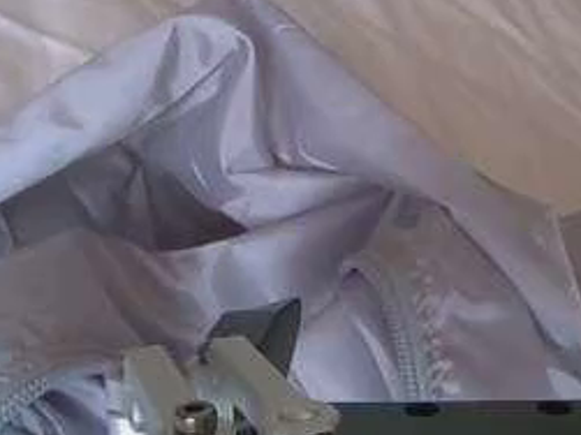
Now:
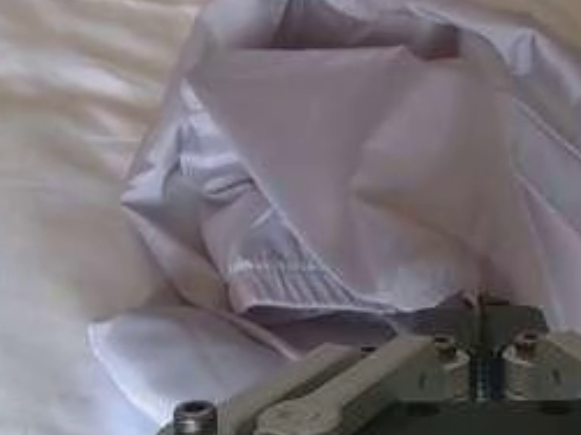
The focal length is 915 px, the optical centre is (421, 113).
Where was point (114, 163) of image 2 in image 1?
out of view
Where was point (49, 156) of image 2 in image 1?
out of view
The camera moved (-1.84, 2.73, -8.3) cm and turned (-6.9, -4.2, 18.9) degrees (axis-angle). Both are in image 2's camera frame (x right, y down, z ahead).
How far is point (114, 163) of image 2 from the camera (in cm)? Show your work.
In image 1: out of view, so can't triangulate
Estimated depth ≈ 38.7 cm
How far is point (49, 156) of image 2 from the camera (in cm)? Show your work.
In image 1: out of view, so can't triangulate
Estimated depth ≈ 37.5 cm
